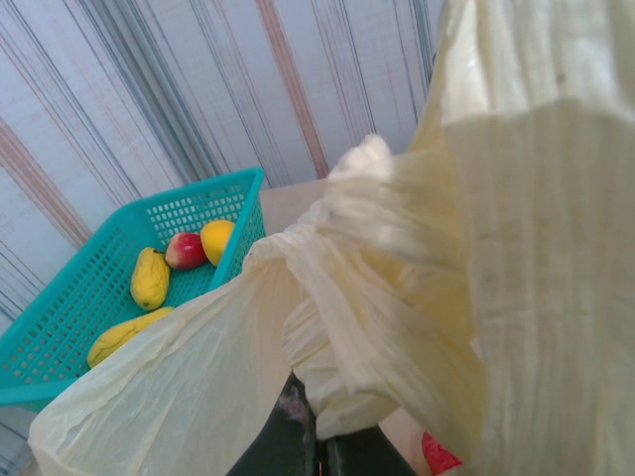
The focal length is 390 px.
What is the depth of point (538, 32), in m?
0.06
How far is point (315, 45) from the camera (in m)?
0.63
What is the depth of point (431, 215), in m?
0.07
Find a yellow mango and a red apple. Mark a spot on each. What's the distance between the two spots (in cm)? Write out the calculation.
Yellow mango: at (151, 275), depth: about 54.0 cm
Red apple: at (186, 253), depth: about 57.0 cm
Offset across the image: about 4.9 cm
Depth offset = 57.0 - 54.0 = 3.0 cm
Straight-line distance = sqrt(offset across the image^2 + depth offset^2) = sqrt(4.9^2 + 3.0^2) = 5.7 cm
